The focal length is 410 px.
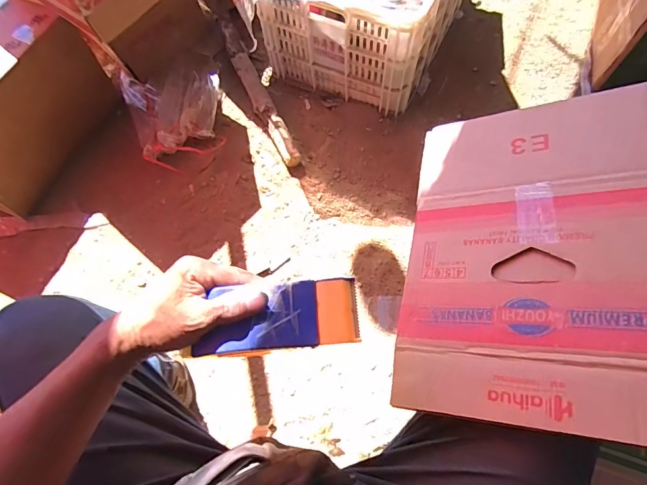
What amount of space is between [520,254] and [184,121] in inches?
34.54

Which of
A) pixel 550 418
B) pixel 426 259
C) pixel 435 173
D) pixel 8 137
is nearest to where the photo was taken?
pixel 550 418

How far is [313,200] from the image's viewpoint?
1000 mm

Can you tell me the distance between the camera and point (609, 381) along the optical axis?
1.124ft

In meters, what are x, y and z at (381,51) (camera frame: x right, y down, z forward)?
(0.127, -0.415, 0.886)

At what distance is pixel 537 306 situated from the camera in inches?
15.90

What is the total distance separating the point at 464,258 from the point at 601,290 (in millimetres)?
135

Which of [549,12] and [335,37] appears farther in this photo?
[549,12]

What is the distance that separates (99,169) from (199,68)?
38.1 centimetres

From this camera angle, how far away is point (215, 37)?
3.871 ft

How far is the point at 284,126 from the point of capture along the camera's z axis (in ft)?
3.40

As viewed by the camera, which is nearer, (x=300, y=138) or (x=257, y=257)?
(x=257, y=257)

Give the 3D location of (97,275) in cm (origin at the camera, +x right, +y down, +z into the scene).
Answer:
(-52.7, 7.6, 94.9)

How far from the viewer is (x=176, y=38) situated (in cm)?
113.4

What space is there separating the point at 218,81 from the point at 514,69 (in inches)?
32.11

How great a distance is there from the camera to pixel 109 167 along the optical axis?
3.367 feet

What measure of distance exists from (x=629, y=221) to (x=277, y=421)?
2.268 feet

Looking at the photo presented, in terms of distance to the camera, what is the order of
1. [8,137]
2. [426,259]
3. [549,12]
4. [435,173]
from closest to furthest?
[426,259], [435,173], [8,137], [549,12]

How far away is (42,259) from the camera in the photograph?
945 mm

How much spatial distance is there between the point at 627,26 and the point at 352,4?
0.69m

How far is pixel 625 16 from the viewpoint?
99.9 cm

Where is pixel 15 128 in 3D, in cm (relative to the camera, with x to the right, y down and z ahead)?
(-67.5, -24.9, 89.1)
